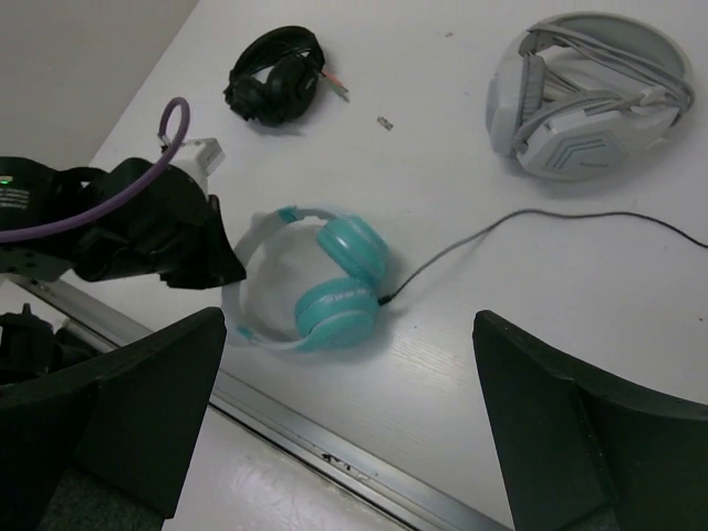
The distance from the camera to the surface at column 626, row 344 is 0.398 metres.
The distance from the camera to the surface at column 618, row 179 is 0.458 metres.
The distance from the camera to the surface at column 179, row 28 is 0.868 metres.
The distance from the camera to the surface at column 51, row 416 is 0.068 metres.
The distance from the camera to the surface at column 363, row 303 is 0.440 metres.
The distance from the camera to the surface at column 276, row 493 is 0.447 metres.
